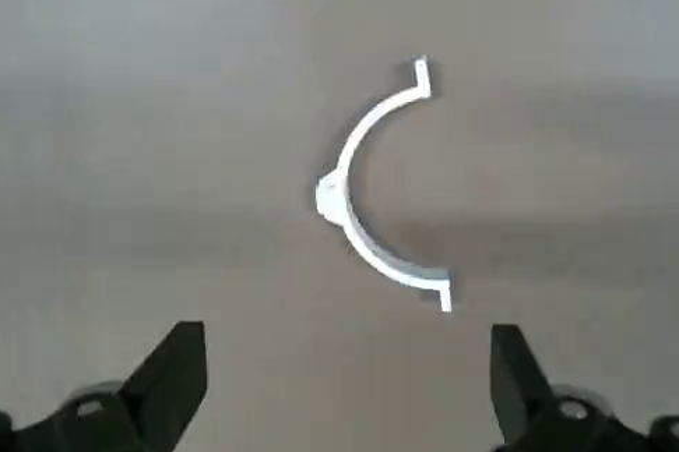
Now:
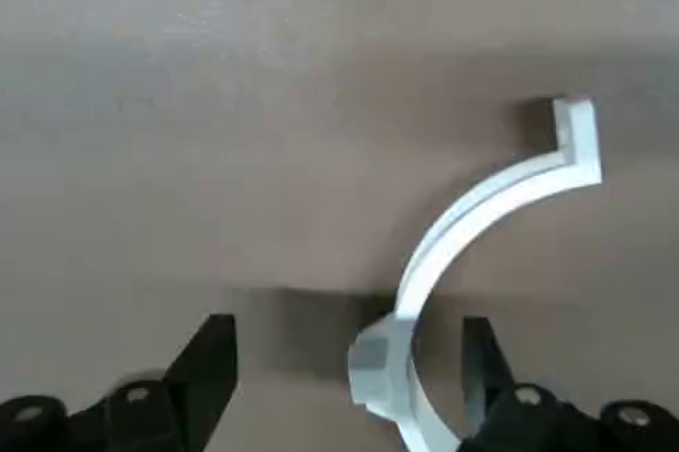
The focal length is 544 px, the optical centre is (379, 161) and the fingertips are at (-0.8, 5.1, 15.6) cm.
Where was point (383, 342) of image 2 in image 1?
[333, 186]
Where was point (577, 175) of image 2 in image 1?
[420, 92]
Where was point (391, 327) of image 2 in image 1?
[334, 172]
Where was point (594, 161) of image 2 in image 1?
[427, 84]
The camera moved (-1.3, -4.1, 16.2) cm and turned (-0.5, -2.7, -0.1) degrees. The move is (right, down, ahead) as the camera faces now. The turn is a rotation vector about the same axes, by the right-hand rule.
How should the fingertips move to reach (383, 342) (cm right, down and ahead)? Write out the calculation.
Match in image 1: (333, 186)
Lens distortion: small
Without the rotation = (333, 186) rotated by (0.5, 2.7, 0.1) degrees = (359, 181)
Shift in y = 181 - 342 = -161 px
Pixels from centre = 181 - 161 = 20 px
Depth = (focal length * move down - pixels from centre * move ahead) / shift = (544 * (-4.1) - 20 * 16.2) / (-161) = (-2230.4 - 324) / (-161) = -2554.4 / (-161) = 15.9 cm
Right of the camera = (x - centre x) * depth / focal length = (383 - 379) * 15.9 / 544 = 0.1 cm
Down from the camera = (y - centre y) * depth / focal length = (342 - 161) * 15.9 / 544 = 5.3 cm
Offset = (right, down, depth) - fingertips = (0.1, 5.3, 15.9) - (-0.8, 5.1, 15.6) = (0.9, 0.2, 0.3) cm
Between the fingers? yes
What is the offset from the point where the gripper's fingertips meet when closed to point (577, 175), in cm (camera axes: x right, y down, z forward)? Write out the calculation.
Match in image 1: (420, 92)
Lens distortion: small
Without the rotation = (420, 92) rotated by (0.5, 2.7, 0.1) degrees = (446, 87)
Shift in x = 446 - 577 = -131 px
Pixels from centre = 446 - 379 = 67 px
Depth = (focal length * move right - pixels from centre * move ahead) / shift = (544 * (-1.3) - 67 * 16.2) / (-131) = (-707.2 - 1085.4) / (-131) = -1792.6 / (-131) = 13.7 cm
Right of the camera = (x - centre x) * depth / focal length = (577 - 379) * 13.7 / 544 = 5.0 cm
Down from the camera = (y - centre y) * depth / focal length = (175 - 161) * 13.7 / 544 = 0.4 cm
Offset = (right, down, depth) - fingertips = (5.0, 0.4, 13.7) - (-0.8, 5.1, 15.6) = (5.8, -4.7, -1.9) cm
Between the fingers? no
